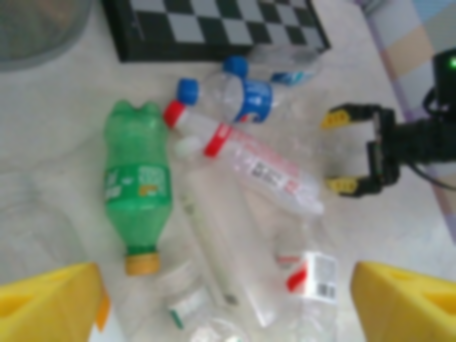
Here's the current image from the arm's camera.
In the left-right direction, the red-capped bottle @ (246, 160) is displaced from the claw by 2.5 cm right.
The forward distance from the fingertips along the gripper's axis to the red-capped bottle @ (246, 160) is 22.2 cm.
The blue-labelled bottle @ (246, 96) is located 27.6 cm from the end effector's fingertips.
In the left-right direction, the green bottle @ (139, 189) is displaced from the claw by 7.2 cm left.
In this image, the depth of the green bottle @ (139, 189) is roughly 23.8 cm.
